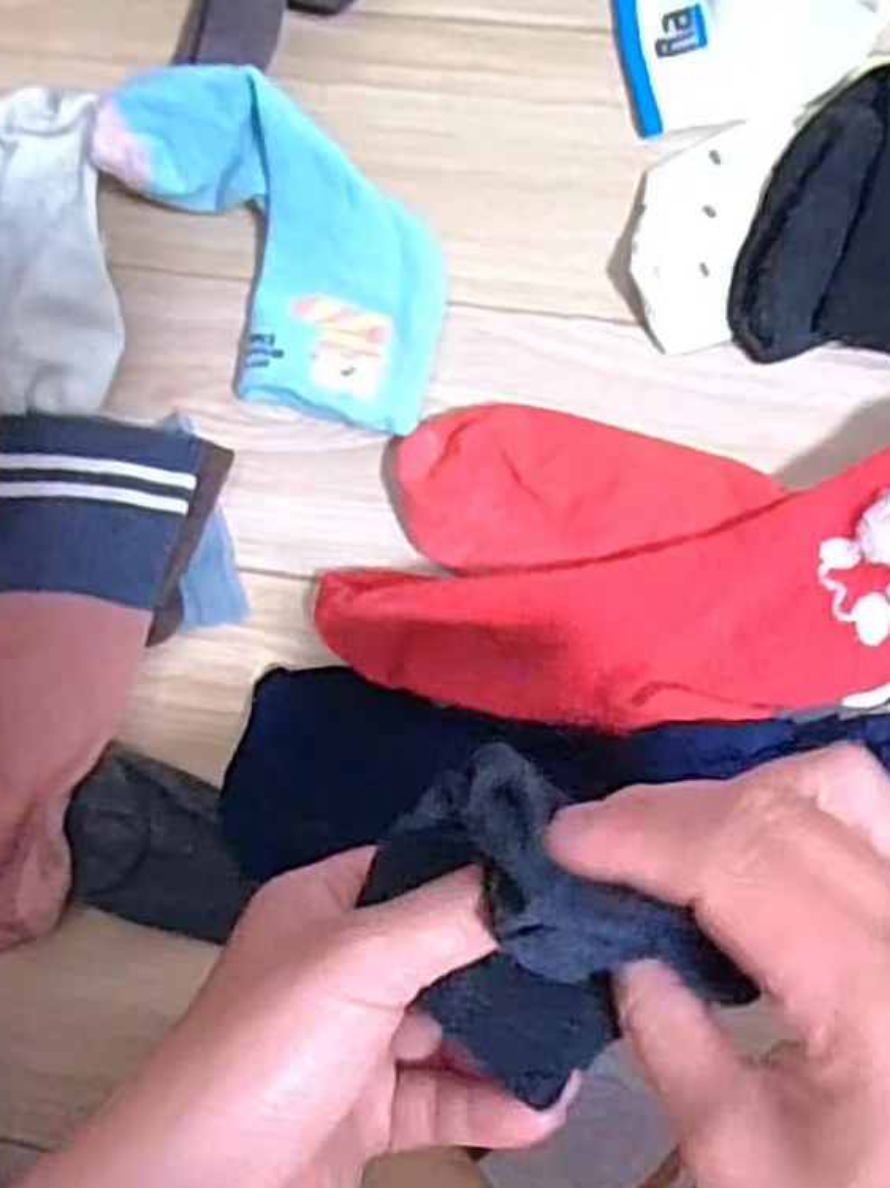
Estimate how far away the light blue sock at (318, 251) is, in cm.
45.4
